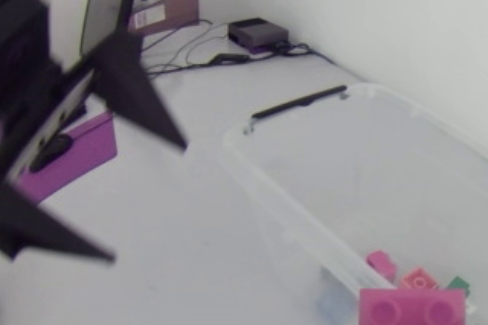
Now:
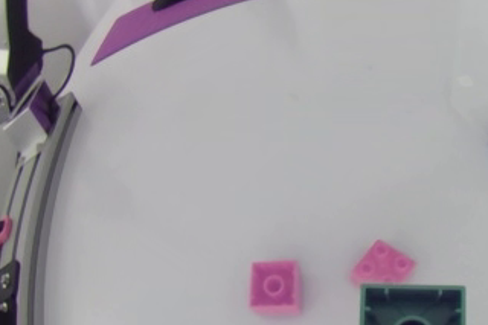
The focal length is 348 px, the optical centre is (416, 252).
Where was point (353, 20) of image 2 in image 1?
[190, 183]
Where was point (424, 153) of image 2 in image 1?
out of view
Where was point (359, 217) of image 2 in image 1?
out of view
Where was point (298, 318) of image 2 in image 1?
out of view
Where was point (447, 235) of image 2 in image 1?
out of view
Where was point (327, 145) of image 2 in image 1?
out of view
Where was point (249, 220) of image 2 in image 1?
out of view
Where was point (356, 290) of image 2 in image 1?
out of view
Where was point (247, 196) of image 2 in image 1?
out of view
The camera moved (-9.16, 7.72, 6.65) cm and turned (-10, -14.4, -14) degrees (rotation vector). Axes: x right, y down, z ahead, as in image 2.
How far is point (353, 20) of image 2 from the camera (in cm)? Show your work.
In image 1: (190, 183)
Lens distortion: too large to triangulate
Estimated depth ≈ 40.3 cm
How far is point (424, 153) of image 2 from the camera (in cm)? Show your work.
In image 1: out of view, so can't triangulate
Estimated depth ≈ 29.8 cm
